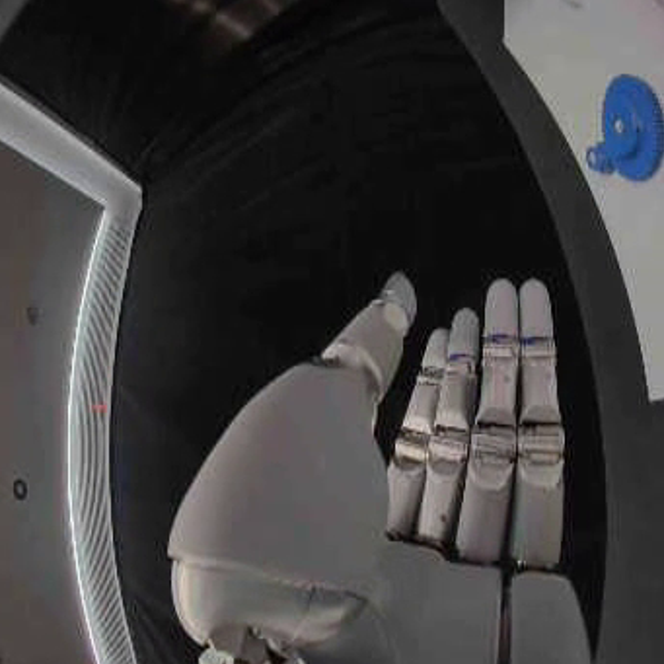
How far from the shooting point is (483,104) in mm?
616

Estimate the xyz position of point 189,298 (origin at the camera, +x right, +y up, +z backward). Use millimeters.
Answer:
(-516, 109, -901)

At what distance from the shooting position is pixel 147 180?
4.285 feet

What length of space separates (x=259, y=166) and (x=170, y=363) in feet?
2.128

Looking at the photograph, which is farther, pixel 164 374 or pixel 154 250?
pixel 154 250

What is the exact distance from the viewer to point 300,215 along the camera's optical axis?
76.9 cm

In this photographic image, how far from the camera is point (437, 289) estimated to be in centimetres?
56.2

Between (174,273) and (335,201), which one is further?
(174,273)

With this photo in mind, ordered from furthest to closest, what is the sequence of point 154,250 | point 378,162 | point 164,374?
point 154,250
point 164,374
point 378,162

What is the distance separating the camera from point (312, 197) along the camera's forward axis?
76.7 cm

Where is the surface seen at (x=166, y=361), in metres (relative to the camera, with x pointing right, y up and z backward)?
(-0.620, -0.066, -0.891)

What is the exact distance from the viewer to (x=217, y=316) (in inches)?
32.17

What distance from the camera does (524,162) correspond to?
53.2cm

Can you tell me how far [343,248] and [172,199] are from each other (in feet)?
3.277

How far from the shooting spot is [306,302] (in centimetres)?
69.1

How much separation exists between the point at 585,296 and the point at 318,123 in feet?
2.943

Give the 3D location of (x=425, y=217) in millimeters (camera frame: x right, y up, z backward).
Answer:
(223, 233, -612)

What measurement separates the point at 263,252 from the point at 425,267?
0.474 m

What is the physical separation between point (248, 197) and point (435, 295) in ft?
2.265

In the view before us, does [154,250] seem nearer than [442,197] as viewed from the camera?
No

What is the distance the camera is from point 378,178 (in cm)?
69.1

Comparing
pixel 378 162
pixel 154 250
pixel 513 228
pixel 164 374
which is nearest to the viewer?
pixel 513 228

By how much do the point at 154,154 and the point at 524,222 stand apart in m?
1.698
